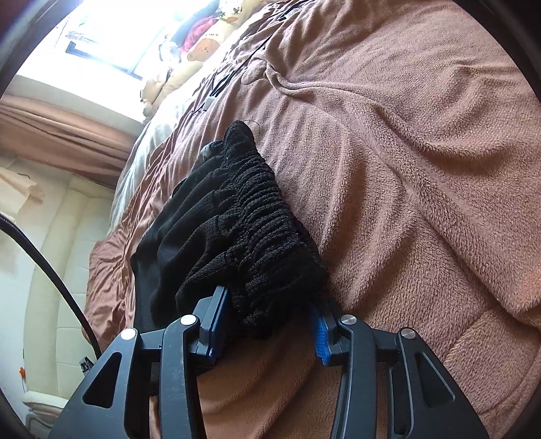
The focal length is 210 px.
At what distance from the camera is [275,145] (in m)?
0.183

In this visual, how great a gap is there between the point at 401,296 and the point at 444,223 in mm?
36

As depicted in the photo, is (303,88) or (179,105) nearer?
(303,88)

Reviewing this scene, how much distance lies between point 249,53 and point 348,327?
1.549 ft

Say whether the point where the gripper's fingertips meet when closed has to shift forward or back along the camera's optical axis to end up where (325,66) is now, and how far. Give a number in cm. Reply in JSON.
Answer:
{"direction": "forward", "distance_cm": 3.7}

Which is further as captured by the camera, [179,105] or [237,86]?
[179,105]

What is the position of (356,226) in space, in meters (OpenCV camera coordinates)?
(0.045, -0.001, 0.102)

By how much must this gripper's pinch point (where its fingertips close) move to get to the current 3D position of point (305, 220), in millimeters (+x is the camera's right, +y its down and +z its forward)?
(21, -41, 1)

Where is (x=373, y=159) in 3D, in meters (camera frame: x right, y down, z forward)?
(0.059, -0.038, 0.105)

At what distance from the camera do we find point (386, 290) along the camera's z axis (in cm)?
8.0

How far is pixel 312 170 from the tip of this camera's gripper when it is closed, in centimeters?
8.0

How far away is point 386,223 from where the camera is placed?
0.293 ft

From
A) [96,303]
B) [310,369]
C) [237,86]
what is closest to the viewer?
[310,369]

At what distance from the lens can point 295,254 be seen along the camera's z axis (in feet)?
0.313

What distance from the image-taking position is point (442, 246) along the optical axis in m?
0.066

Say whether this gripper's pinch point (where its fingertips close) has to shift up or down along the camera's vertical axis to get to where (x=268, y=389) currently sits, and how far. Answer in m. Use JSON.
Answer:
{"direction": "down", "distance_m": 0.060}

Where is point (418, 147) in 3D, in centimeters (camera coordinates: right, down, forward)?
(7.5, -4.0, 8.1)

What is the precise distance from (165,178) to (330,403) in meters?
0.430

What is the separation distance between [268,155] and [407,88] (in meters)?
0.132

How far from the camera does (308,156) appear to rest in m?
0.145

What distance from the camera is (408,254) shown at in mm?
77

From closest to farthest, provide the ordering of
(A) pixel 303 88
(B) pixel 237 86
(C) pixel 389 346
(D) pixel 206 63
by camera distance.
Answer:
(C) pixel 389 346 → (A) pixel 303 88 → (B) pixel 237 86 → (D) pixel 206 63

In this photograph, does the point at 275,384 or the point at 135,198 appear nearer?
the point at 275,384

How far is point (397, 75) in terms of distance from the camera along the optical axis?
0.102 meters

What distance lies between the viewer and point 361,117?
112mm

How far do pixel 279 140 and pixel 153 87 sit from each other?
1.296 m

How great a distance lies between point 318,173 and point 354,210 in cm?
4.0
